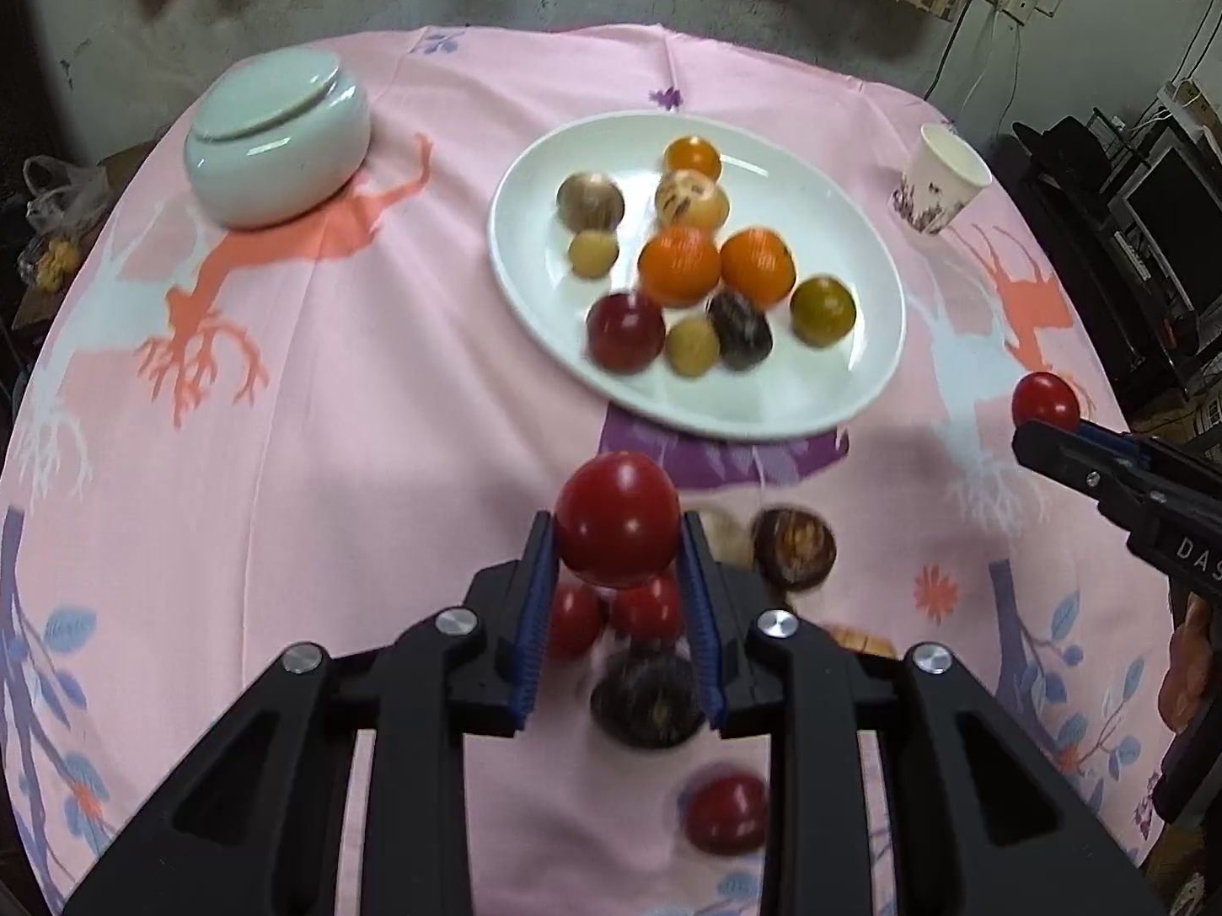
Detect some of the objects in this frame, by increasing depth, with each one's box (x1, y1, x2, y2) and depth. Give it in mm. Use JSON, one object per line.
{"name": "dark brown mushroom", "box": [591, 647, 705, 750], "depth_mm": 176}
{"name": "dark brown mushroom", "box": [752, 506, 837, 594], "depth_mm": 216}
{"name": "small orange tomato", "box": [638, 225, 721, 308], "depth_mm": 262}
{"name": "small orange tomato", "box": [721, 228, 796, 310], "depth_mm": 266}
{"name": "green cherry tomato", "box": [790, 276, 857, 348], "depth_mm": 268}
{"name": "white oval plate", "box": [489, 112, 906, 441], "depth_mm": 272}
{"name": "white paper cup", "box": [892, 123, 993, 234], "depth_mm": 311}
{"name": "small orange tomato", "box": [664, 136, 722, 181], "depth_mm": 316}

